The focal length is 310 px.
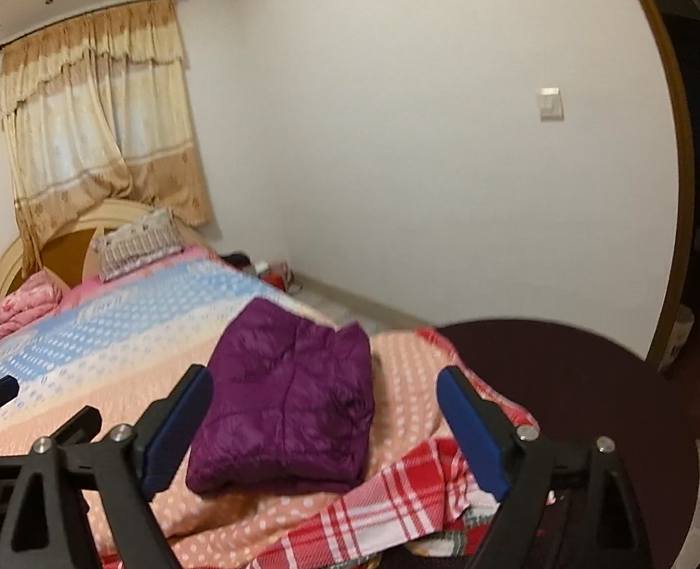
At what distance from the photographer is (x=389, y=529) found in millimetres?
211

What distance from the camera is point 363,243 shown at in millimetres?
1731

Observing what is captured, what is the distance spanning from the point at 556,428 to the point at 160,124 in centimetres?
244.7

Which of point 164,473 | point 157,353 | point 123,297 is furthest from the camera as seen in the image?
point 123,297

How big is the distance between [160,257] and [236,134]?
1119 mm

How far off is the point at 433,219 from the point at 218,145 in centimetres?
167.1

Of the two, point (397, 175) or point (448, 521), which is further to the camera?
point (397, 175)

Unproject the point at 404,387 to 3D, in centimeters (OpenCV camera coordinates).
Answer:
(7.6, 14.0, 40.4)

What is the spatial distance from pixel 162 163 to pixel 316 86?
1191 millimetres

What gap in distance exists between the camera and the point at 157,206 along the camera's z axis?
1.79 meters

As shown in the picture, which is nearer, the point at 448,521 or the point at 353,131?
the point at 448,521

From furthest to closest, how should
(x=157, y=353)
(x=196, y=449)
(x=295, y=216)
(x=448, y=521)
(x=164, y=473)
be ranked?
(x=295, y=216), (x=157, y=353), (x=196, y=449), (x=448, y=521), (x=164, y=473)

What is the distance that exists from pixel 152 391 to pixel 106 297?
3.329ft

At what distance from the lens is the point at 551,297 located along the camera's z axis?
96.9 centimetres

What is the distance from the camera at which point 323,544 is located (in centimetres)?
19.8

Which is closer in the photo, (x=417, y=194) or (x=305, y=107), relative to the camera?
(x=417, y=194)

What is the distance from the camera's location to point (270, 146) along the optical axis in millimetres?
2093

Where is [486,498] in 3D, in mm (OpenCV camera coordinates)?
(137, 204, 225)

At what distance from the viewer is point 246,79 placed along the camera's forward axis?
1950 millimetres

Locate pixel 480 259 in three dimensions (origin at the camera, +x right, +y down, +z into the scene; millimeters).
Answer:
(534, -98, 1178)

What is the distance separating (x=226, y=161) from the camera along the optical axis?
2046 mm

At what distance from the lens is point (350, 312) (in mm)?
2017

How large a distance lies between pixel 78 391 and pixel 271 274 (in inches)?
75.87
